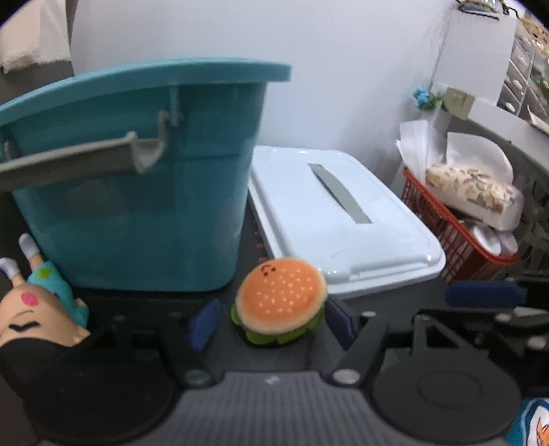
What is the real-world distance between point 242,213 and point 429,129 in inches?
14.57

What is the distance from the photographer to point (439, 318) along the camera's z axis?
0.316 ft

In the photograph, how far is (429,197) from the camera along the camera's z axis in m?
0.286

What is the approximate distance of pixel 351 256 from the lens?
204mm

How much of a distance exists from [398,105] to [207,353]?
46.8 centimetres

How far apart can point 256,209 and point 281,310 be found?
0.443ft

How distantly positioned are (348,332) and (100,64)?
1.499ft

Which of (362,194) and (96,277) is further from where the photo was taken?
(362,194)

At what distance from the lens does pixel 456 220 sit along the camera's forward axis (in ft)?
0.798

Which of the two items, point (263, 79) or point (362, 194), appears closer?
point (263, 79)

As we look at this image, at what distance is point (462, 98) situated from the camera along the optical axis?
26.4 centimetres

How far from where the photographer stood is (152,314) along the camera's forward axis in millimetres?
158

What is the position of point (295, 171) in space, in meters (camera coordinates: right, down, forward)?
(0.029, -0.089, 0.313)

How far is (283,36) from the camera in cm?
28.1

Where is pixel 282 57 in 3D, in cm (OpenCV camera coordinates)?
(1.5, -27.3, 30.4)

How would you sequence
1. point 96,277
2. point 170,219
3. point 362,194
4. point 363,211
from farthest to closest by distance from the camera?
point 362,194, point 363,211, point 96,277, point 170,219

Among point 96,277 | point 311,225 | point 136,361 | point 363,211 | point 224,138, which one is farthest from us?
point 363,211

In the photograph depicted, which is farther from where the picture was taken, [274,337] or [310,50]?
[310,50]

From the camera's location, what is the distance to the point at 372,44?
29.3 centimetres

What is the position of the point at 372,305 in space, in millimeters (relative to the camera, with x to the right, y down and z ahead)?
(83, 52, 194)

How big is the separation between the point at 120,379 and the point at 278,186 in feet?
0.817

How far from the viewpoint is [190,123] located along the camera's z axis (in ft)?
0.297
